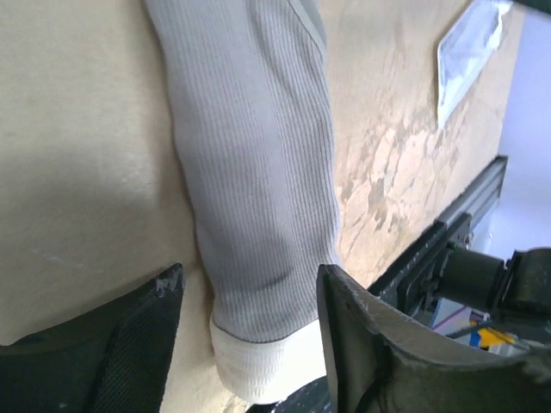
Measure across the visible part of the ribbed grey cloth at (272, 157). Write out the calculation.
Real size ≈ 5.9 cm
Edges: (185, 175), (332, 145)
Apparent size = √((332 − 185)² + (175 − 145)²) = 150 px
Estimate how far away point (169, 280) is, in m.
0.123
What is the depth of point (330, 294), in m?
0.135
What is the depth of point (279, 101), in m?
0.141
